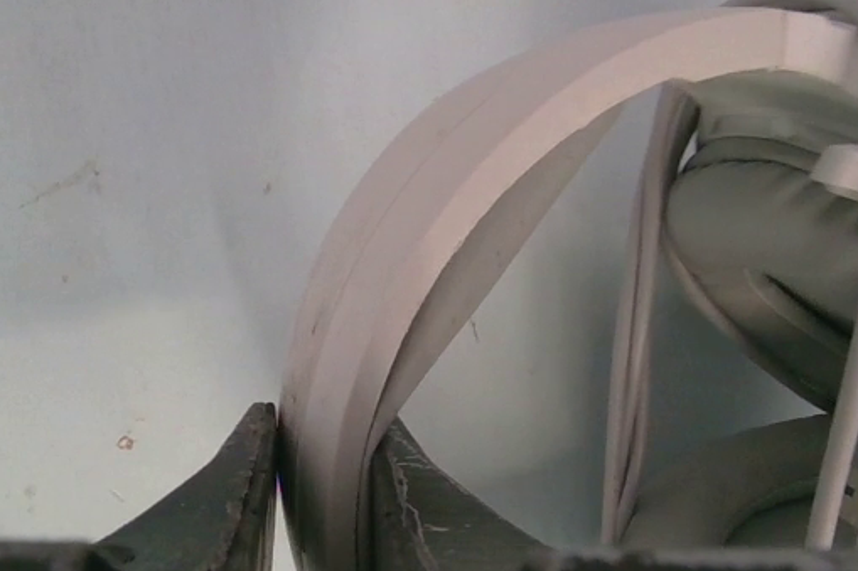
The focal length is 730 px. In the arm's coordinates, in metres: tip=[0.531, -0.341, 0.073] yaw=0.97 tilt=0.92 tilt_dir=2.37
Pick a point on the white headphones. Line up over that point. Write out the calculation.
White headphones: at (843, 221)
Going straight down, the gripper lands at: (323, 417)
Offset right in the picture ≈ 0.088 m
Offset up in the picture ≈ 0.037 m
Picture right, in the arm's axes = (cos(yaw), sin(yaw)) = (cos(0.97), sin(0.97)) = (0.565, 0.825)
Picture up, in the arm's axes = (-sin(yaw), cos(yaw)) = (-0.825, 0.565)
Move = offset right × picture right + offset up × picture up = 0.088 × (0.565, 0.825) + 0.037 × (-0.825, 0.565) = (0.019, 0.094) m
New position = tip + move = (0.531, -0.341) + (0.019, 0.094) = (0.550, -0.247) m
Length of the move = √(0.019² + 0.094²) = 0.096 m
Lined up already (within 0.02 m)? 0.096 ≥ 0.02, so no
